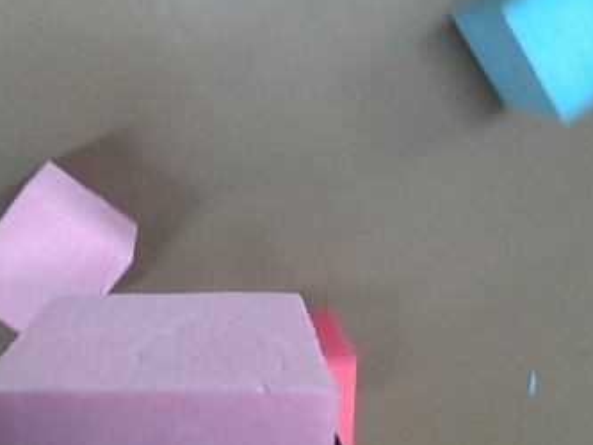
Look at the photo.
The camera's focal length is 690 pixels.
Operator: Between the pink cube at pixel (162, 442) and the point at (141, 308), how far is it? [centimetres]
Robot: 4.2
Operator: The point at (141, 308): less than 10 cm from camera? (yes/no)
Robot: No
Operator: Roughly how far is the point at (271, 137) from the point at (351, 248) in the actual scene? [centimetres]
Robot: 7.9
Operator: I'm trying to figure out if the point at (38, 367) or the point at (196, 232) is closer to the camera. Which?
Robot: point at (38, 367)
Operator: Check whether the distance from the camera to the point at (490, 292) is below 30 cm. (yes/no)
Robot: No
